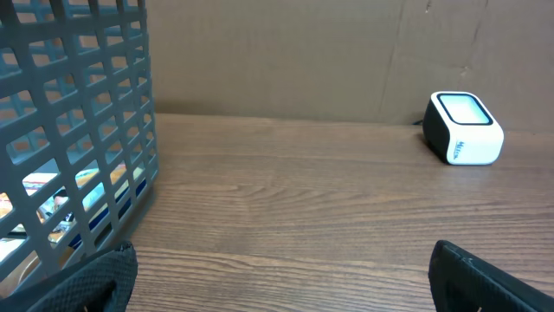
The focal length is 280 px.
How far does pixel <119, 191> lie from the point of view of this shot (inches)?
10.8 inches

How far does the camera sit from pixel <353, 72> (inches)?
22.3 inches

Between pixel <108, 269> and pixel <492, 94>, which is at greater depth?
pixel <492, 94>

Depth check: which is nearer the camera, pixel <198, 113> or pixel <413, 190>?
pixel <413, 190>

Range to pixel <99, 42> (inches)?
8.1 inches

